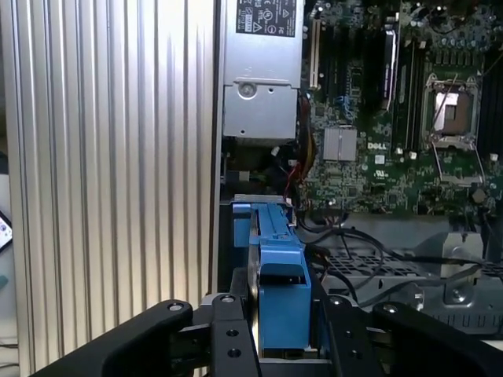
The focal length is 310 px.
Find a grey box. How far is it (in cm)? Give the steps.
Pixel: (339, 143)
Edge pixels: (323, 144), (356, 144)
Span in pixels = 356 - 323 = 33 px
Actual span ≈ 4.4 cm
Depth = focal length · actual span / span in pixels = 310 · 4.4 / 33 = 41.3 cm
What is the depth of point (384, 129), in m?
0.42
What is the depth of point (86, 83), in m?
0.41
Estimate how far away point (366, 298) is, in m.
0.35
